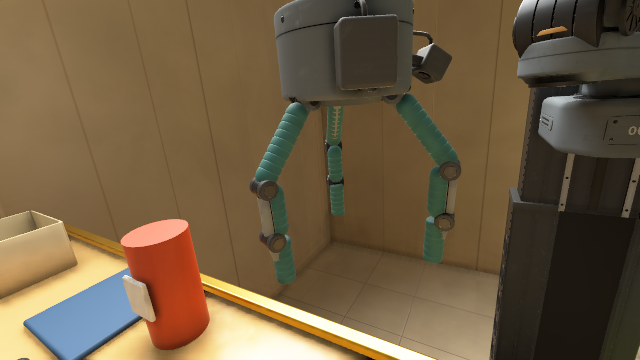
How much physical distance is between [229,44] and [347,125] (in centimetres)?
93.3

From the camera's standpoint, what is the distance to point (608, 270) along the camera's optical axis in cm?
59.0

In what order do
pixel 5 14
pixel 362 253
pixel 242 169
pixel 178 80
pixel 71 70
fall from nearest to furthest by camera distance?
1. pixel 5 14
2. pixel 71 70
3. pixel 178 80
4. pixel 242 169
5. pixel 362 253

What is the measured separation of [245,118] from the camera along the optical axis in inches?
53.61

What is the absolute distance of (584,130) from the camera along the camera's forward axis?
0.403 metres

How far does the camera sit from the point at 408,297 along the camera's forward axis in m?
1.590

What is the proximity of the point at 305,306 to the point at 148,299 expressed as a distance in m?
1.458

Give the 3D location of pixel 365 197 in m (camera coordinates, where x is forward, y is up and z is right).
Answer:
(2.014, -0.127, 0.330)

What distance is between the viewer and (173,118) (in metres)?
1.044

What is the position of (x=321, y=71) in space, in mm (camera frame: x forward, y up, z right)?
(173, 67, 1)

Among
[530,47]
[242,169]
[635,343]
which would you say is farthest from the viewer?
[242,169]

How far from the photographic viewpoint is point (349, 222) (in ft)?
7.035

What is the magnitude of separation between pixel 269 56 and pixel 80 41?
0.844m

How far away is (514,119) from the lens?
1.452 metres

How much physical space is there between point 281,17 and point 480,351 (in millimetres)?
1551

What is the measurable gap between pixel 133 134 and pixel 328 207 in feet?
4.907

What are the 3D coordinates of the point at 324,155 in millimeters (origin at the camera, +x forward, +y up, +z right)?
(2084, 184, 34)

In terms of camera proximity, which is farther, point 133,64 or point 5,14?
point 133,64

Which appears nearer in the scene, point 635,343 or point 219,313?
point 219,313

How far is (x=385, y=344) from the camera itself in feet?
0.840

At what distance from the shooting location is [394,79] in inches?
6.03

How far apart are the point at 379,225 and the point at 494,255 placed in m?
0.723

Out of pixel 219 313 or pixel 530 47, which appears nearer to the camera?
pixel 219 313
